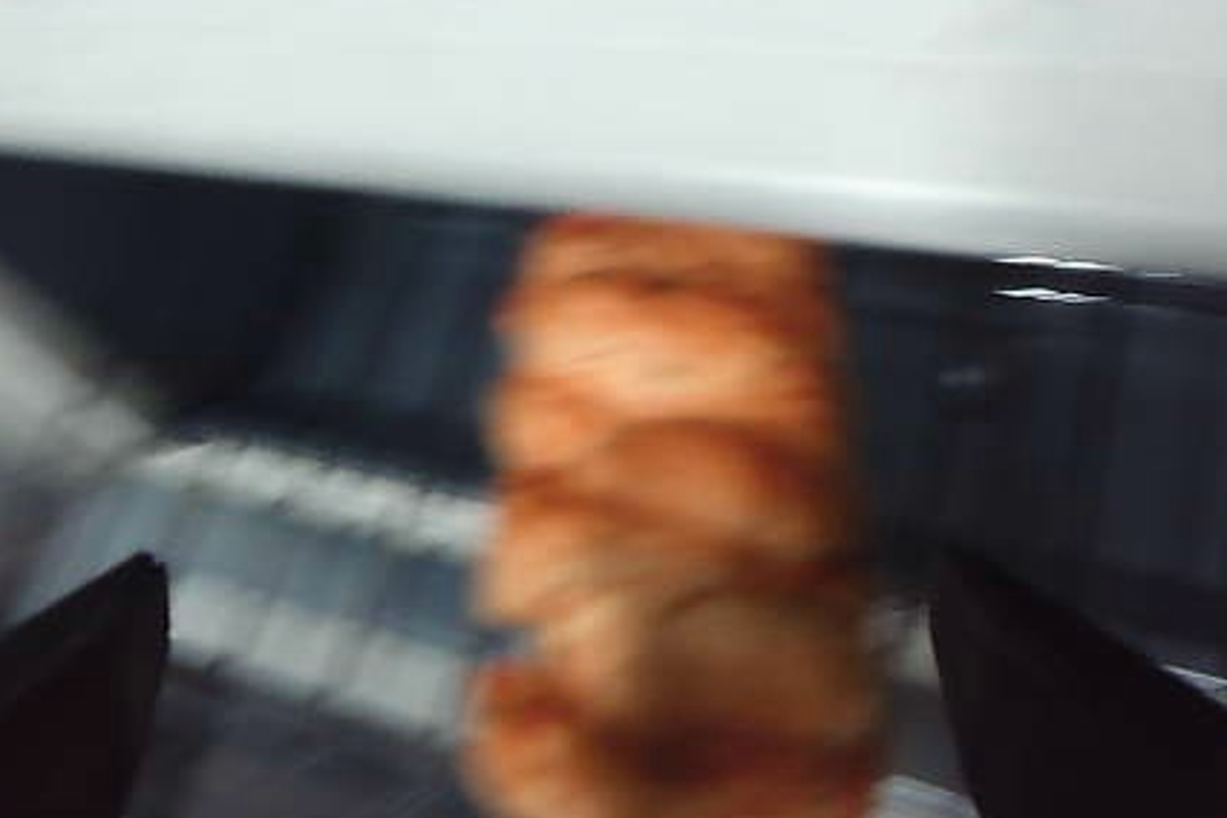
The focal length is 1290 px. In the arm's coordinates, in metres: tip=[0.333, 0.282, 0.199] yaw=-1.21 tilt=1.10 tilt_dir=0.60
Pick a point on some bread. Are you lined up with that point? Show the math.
Bread: at (727, 796)
Going straight down, the gripper lands at: (701, 740)
Offset right in the image ≈ 0.001 m
Offset up in the image ≈ -0.006 m
Image right, in the arm's axes = (cos(yaw), sin(yaw)) = (cos(-1.21), sin(-1.21)) = (0.353, -0.936)
Image up, in the arm's axes = (-sin(yaw), cos(yaw)) = (0.936, 0.353)
Move = offset right * image right + offset up * image up = 0.001 * (0.353, -0.936) + (-0.006) * (0.936, 0.353) = (-0.005, -0.003) m
Goal = tip + move = (0.333, 0.282) + (-0.005, -0.003) = (0.328, 0.279) m
Distance to move = sqrt((-0.005)^2 + (-0.003)^2) = 0.006 m
Lined up (within 0.02 m)? 0.006 < 0.02, so yes
